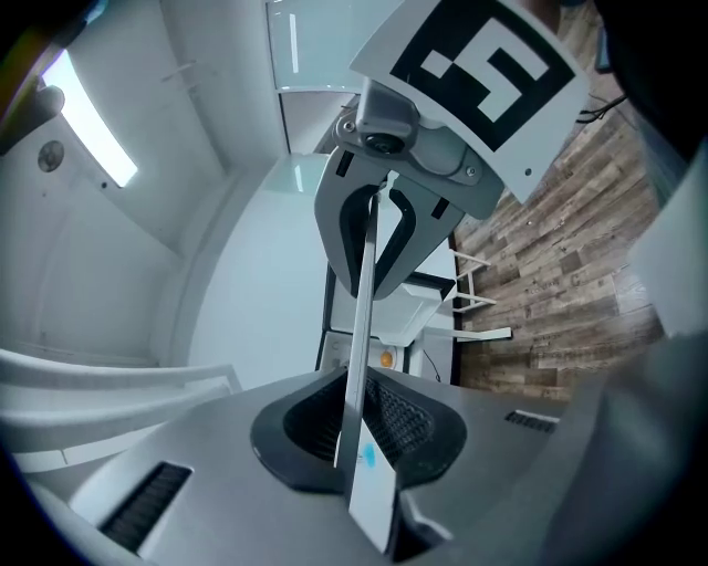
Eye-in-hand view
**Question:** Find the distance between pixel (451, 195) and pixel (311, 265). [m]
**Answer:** 1.40

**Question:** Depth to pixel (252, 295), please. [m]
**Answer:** 1.26

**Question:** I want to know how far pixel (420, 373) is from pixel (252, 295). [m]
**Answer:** 1.32

